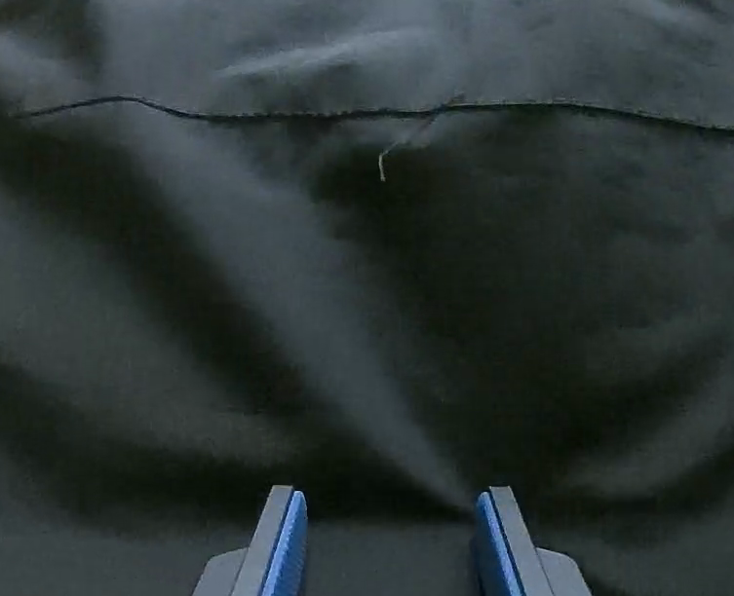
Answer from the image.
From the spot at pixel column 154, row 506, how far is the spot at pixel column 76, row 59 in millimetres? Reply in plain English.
It's about 121 mm.
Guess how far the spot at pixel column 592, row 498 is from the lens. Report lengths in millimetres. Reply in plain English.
About 101 mm.
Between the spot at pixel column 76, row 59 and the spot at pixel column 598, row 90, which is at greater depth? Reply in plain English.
The spot at pixel column 76, row 59, it's more distant.
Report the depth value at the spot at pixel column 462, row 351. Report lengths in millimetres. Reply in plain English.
It's roughly 114 mm from the lens.
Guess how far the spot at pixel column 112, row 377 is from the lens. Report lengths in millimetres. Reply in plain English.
It's roughly 115 mm from the lens.
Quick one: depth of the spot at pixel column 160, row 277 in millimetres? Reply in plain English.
Estimated at 123 mm.
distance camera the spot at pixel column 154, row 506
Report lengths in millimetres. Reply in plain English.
Depth: 109 mm.
